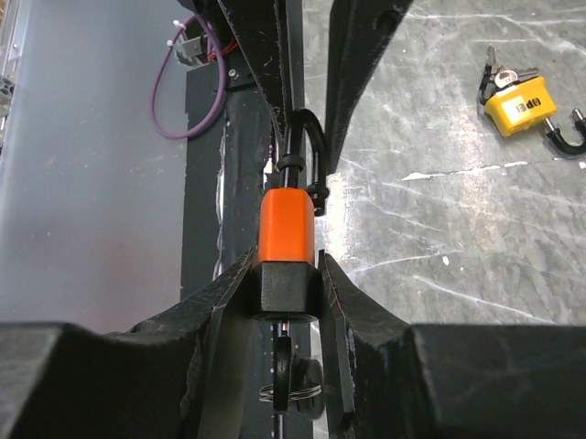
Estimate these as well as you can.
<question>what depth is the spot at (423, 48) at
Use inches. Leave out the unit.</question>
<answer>15.3</answer>
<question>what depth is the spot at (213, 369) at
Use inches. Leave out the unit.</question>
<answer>2.8</answer>
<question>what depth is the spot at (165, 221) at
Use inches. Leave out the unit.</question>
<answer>17.7</answer>
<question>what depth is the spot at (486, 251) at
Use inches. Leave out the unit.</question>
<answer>12.7</answer>
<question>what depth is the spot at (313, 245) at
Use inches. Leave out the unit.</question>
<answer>4.7</answer>
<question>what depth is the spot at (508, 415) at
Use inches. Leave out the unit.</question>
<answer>1.1</answer>
